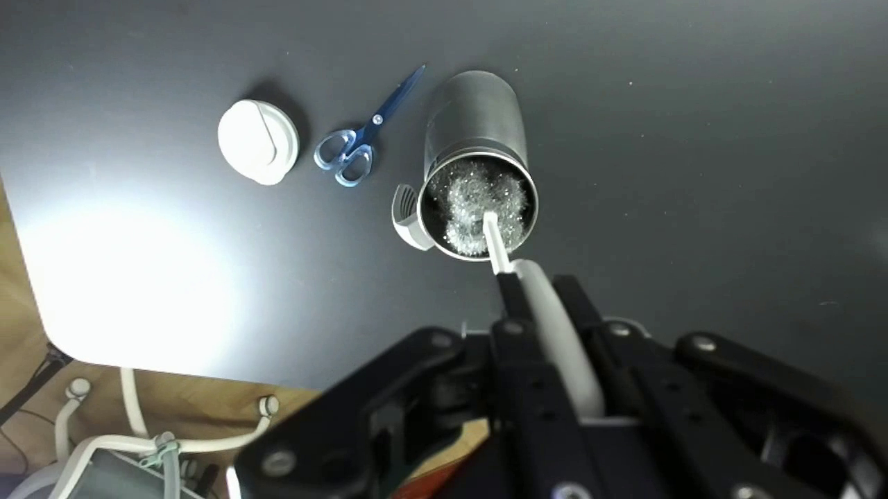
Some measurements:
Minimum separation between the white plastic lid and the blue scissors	17 millimetres
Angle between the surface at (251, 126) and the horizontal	2 degrees
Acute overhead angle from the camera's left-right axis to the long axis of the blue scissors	43 degrees
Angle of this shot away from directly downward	28 degrees
